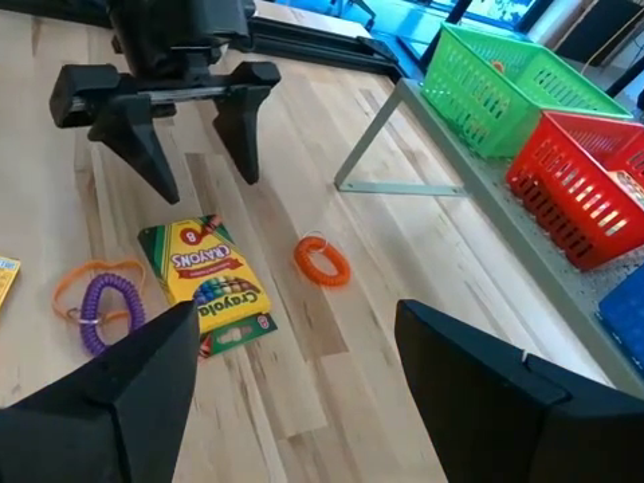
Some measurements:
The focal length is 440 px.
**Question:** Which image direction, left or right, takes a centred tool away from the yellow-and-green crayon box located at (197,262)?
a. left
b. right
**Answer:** b

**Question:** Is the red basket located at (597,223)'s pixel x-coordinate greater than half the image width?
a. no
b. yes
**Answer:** b

